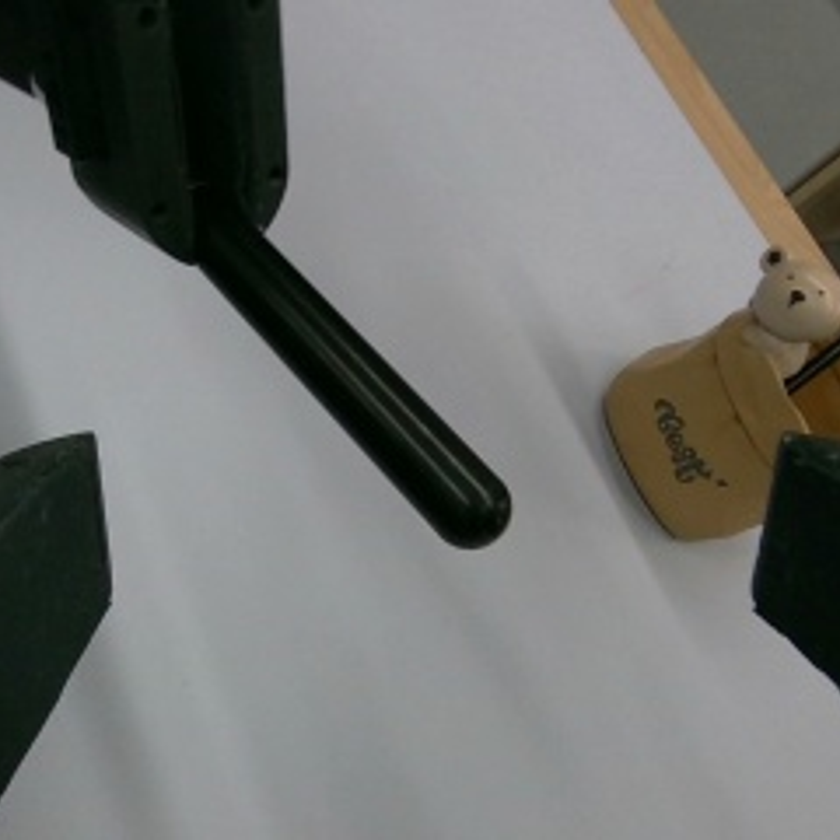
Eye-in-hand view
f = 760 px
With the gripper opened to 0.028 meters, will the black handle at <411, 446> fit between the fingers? Yes.
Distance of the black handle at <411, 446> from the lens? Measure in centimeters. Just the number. 10.9
